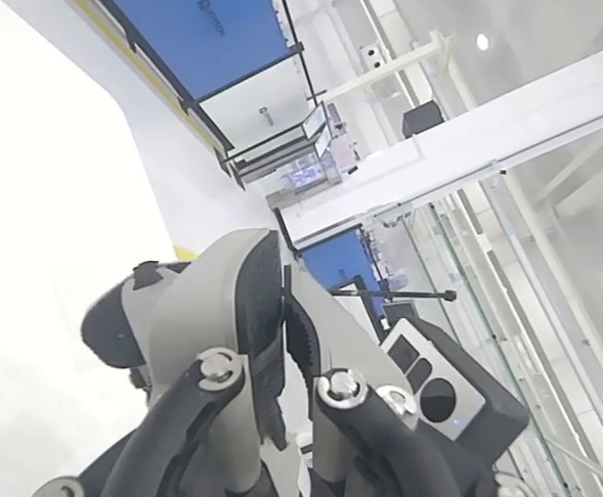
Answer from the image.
### please estimate depth for the point at column 601, row 257
4.07 m.

### Range to the point at column 420, row 152?
3.17 m.

### Length of the straight line joining the point at column 601, row 257 and the point at column 420, row 152?
2.08 m.

### Depth reading at the point at column 241, row 79?
3.29 m.

